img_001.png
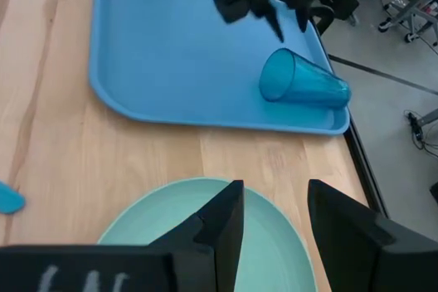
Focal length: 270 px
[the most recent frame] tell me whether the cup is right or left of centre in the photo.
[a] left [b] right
b
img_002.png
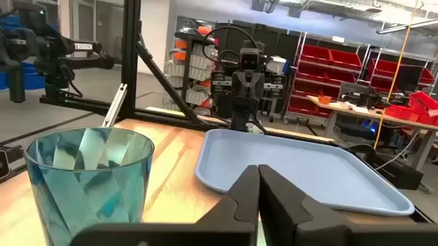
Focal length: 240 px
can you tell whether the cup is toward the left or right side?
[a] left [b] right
a
